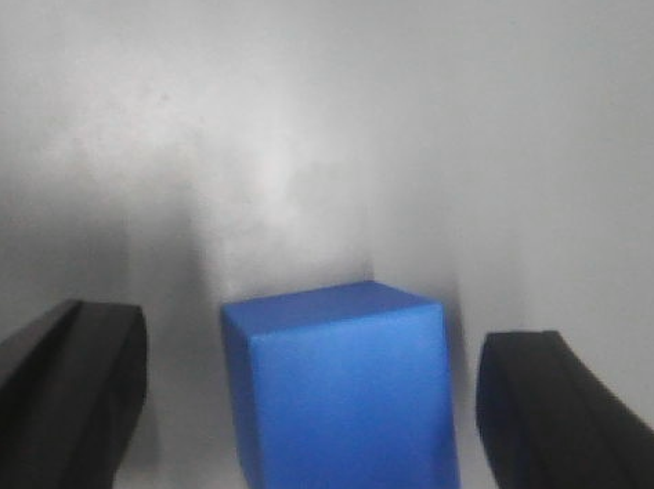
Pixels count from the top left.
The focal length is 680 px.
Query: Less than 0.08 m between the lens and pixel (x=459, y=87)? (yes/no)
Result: no
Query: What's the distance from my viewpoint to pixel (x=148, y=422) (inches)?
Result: 5.5
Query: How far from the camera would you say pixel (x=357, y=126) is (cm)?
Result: 15.1
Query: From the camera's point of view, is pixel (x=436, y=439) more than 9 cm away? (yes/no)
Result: yes
